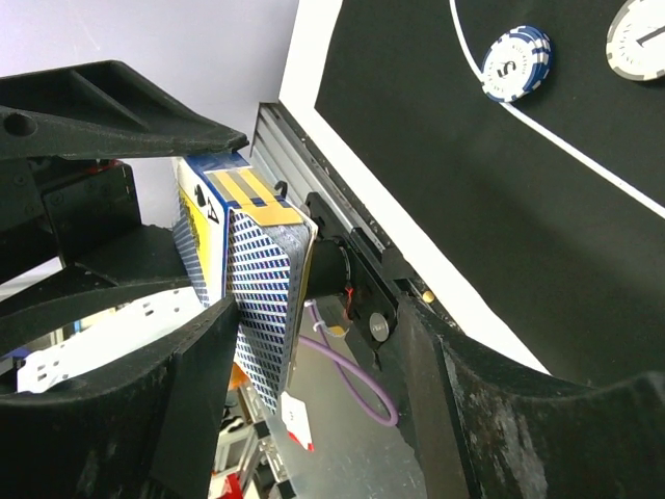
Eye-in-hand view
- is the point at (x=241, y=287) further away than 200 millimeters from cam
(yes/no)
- No
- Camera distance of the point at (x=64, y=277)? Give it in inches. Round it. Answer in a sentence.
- From the lens, the point at (x=64, y=277) is about 8 inches away.
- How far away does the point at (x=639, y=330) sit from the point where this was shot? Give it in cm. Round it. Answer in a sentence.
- From the viewpoint of this photo, the point at (x=639, y=330) is 23 centimeters away.
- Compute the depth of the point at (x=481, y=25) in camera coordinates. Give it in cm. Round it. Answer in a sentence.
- The estimated depth of the point at (x=481, y=25) from the camera is 28 centimeters.
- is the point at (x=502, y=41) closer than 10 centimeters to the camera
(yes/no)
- No
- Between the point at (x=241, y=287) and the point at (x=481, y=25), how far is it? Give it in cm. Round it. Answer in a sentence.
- The distance separating the point at (x=481, y=25) and the point at (x=241, y=287) is roughly 26 centimeters.
